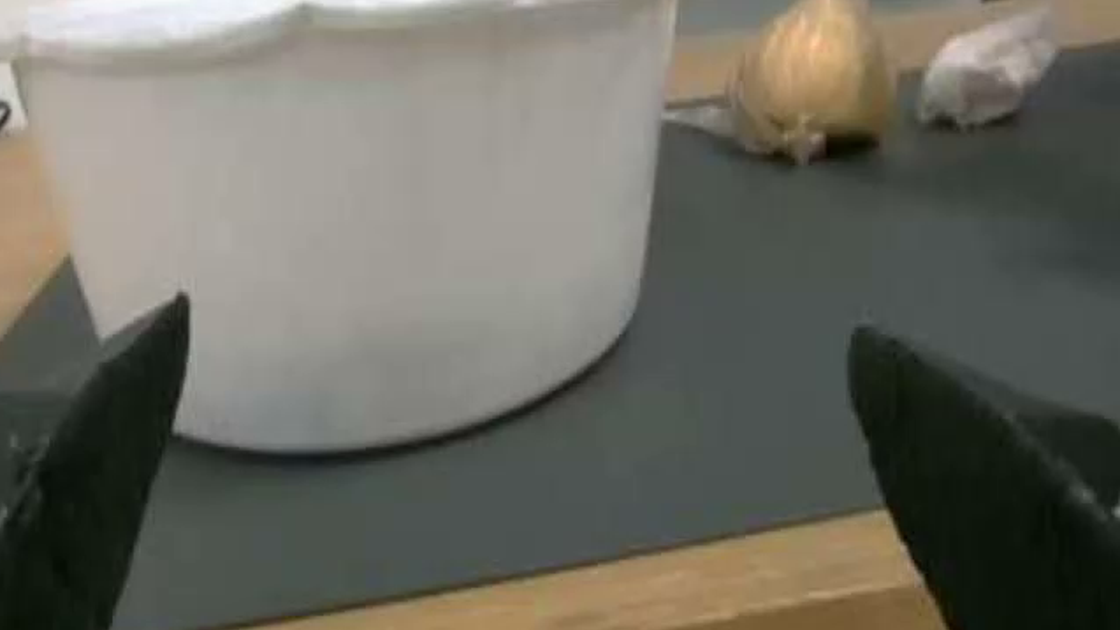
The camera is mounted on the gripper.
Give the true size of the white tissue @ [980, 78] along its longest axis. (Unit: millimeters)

It measures roughly 73 mm.

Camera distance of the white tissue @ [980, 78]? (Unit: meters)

Roughly 0.43 m.

